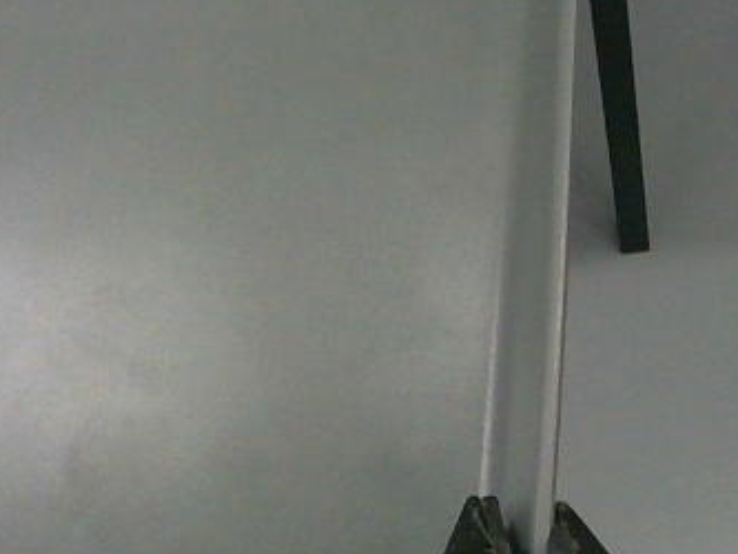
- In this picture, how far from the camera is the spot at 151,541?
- It's about 11.0 centimeters away.
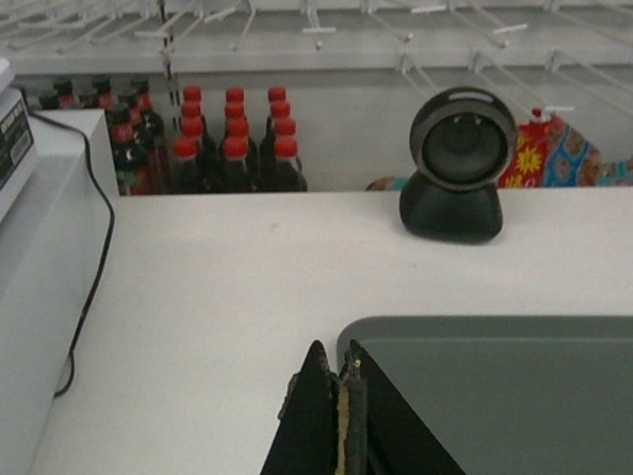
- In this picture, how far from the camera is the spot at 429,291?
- It's about 48.8 centimeters away.
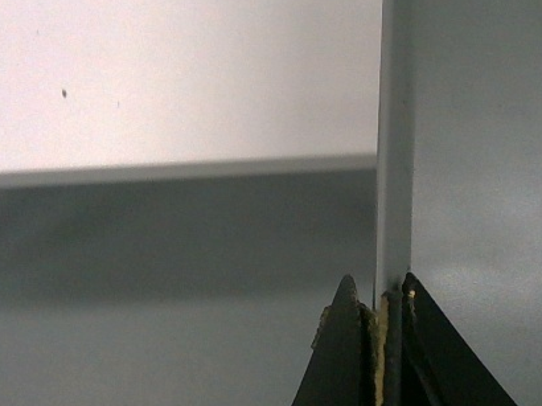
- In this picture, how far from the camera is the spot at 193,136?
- It's about 25.3 centimeters away.
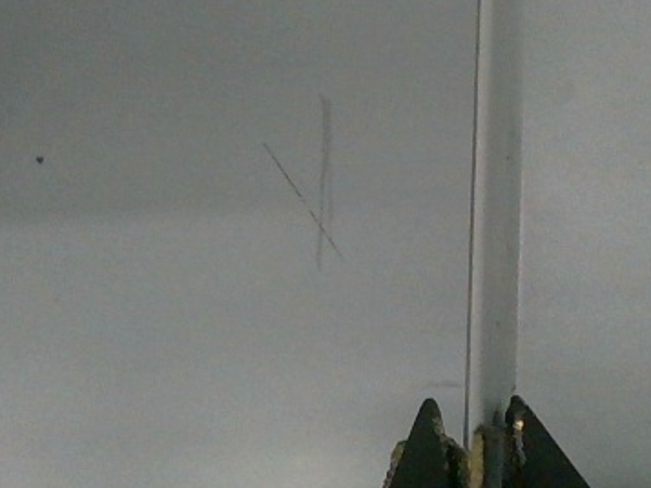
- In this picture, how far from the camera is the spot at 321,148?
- It's about 108.8 centimeters away.
